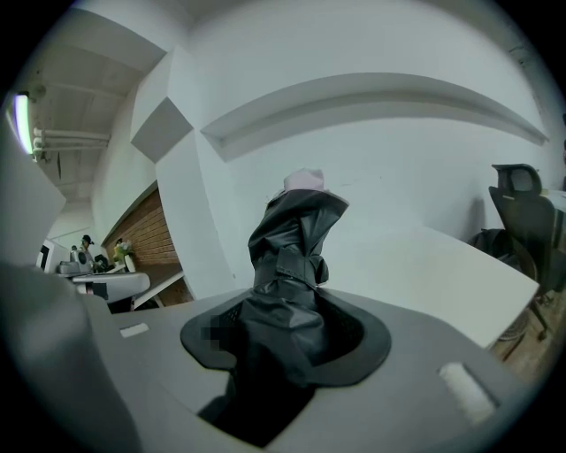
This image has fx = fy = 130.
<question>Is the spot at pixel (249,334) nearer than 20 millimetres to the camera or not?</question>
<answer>No.</answer>
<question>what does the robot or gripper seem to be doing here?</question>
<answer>it seems to be handling a shiny black, leathery-looking item.</answer>
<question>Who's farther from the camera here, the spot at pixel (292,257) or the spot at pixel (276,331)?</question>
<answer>spot at pixel (292,257)</answer>
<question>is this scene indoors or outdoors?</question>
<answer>indoors</answer>
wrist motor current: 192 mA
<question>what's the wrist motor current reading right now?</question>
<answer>192 mA</answer>
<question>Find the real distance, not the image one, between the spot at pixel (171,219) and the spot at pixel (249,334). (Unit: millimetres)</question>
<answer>851</answer>
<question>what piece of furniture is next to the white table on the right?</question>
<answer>a dark office chair</answer>
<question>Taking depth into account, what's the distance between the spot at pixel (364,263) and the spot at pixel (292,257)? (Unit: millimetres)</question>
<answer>645</answer>
